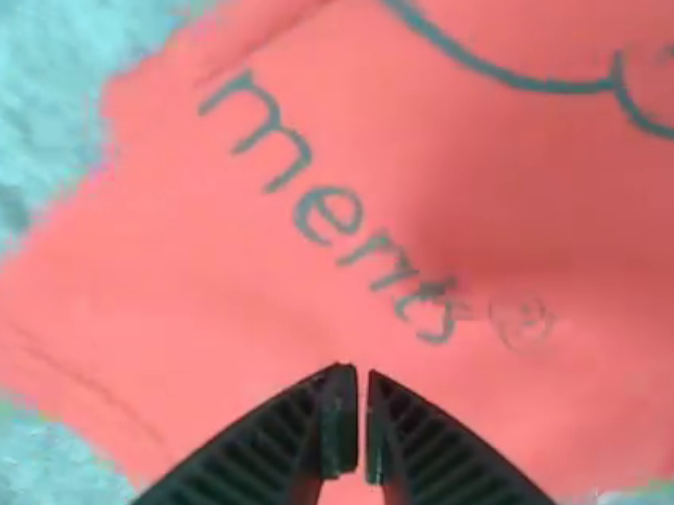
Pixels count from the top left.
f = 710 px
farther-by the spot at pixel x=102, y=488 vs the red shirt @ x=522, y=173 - 6 cm
